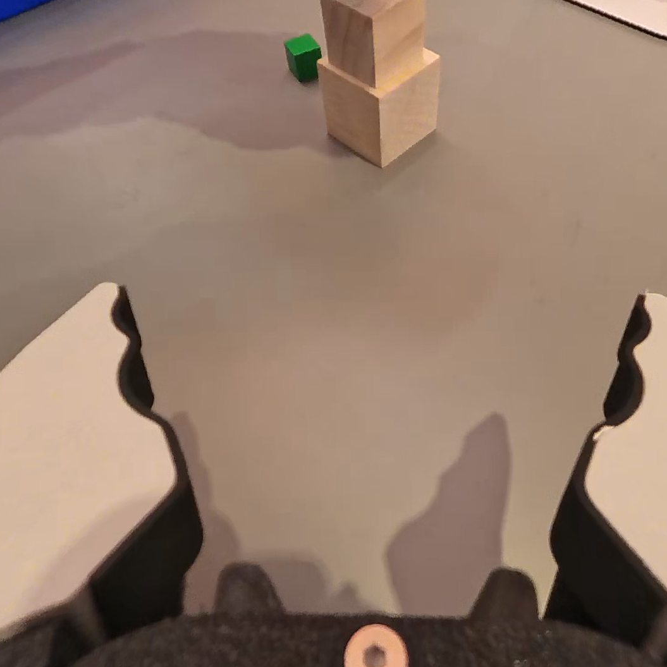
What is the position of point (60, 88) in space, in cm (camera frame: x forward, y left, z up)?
(38.3, 19.7, 18.1)

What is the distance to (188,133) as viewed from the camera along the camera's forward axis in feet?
1.129

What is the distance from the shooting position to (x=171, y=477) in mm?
74

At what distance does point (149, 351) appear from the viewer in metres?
0.265

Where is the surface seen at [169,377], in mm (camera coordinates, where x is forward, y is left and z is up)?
(256, 77, -20)

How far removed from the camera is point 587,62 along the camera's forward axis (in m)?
0.338

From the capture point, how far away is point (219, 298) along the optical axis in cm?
27.6

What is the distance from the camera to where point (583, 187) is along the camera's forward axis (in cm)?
28.3

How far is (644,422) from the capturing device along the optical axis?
78 millimetres

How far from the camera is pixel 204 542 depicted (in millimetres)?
217

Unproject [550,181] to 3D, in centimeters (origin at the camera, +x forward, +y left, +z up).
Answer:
(28.9, -13.0, 9.2)

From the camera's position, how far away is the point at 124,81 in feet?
1.247
